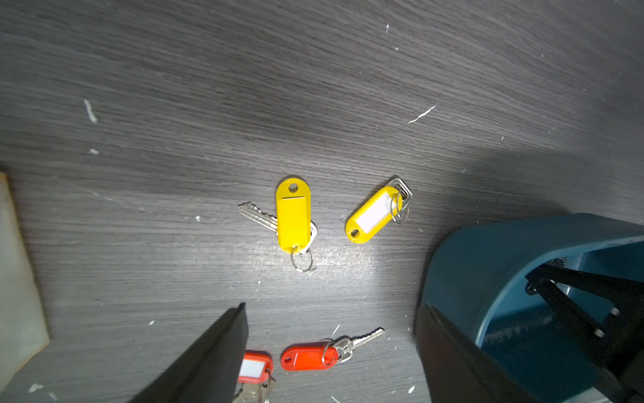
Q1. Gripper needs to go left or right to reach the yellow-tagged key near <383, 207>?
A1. Should be right.

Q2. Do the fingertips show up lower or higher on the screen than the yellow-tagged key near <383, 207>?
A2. The fingertips are lower in the picture.

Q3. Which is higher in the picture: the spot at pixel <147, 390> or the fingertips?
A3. The fingertips are higher in the picture.

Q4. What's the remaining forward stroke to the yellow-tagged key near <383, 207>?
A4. Around 81 mm forward.

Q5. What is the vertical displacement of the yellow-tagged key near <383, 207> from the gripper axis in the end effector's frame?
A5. Estimate: 6 mm up.

